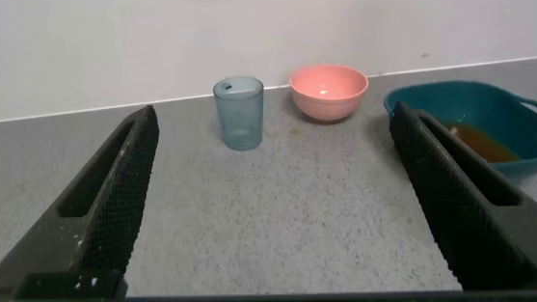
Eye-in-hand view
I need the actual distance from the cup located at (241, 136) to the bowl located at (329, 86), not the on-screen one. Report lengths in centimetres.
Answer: About 23.7 centimetres.
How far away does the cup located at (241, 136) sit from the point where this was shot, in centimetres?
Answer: 53.8 centimetres.
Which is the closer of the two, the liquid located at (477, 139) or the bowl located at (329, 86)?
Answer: Pretty sure it's the liquid.
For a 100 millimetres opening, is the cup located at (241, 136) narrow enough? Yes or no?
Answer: Yes
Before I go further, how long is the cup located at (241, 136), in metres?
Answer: It comes to about 0.129 metres.
